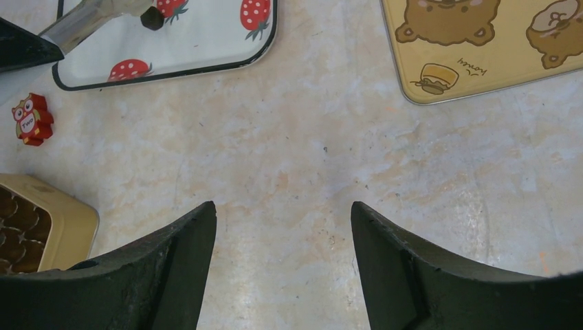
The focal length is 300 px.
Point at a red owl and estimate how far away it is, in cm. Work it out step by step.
Position in the image: (33, 117)
Endpoints: (28, 95), (38, 145)
Apparent size = √((38 - 28)² + (145 - 95)²) = 51 px
True size ≈ 7.5 cm
Distance from the camera = focal length · true size / apparent size = 300 · 7.5 / 51 = 44.1 cm
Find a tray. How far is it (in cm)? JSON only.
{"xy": [476, 46], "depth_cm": 26.2}
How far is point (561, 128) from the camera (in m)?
0.246
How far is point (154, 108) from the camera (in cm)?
38.7
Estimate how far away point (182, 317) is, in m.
0.100
